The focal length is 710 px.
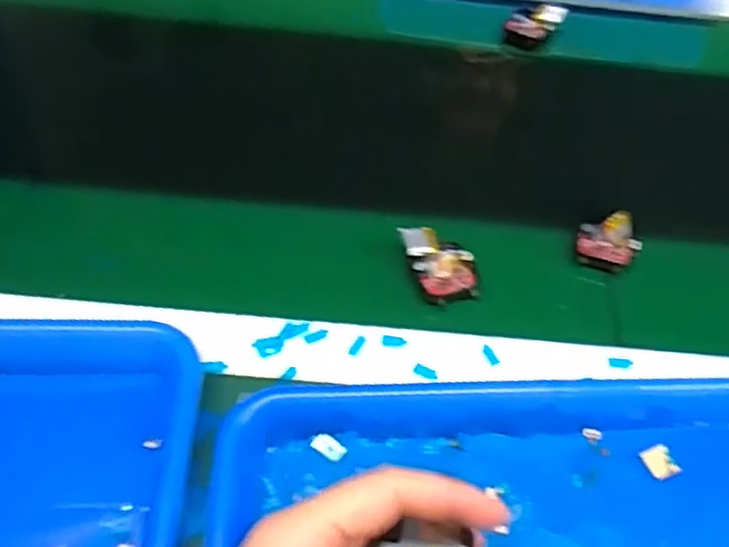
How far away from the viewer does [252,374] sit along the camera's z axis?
0.394m

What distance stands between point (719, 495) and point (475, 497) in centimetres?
18.2

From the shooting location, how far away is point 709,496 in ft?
1.126

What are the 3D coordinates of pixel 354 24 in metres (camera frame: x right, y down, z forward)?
(-0.005, -0.253, 0.768)

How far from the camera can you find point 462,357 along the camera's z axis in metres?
0.402

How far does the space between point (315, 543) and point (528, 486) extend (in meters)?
0.154

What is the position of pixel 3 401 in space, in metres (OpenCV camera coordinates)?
(-0.188, 0.070, 0.389)

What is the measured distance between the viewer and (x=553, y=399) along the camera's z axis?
35.3 centimetres

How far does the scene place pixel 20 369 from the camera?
0.398 m

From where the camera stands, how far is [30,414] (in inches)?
15.52

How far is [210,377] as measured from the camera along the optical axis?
1.280 feet

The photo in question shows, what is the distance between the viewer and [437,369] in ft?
1.301

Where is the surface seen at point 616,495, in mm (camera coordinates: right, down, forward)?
(130, 115, 343)

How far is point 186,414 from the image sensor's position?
34.7cm
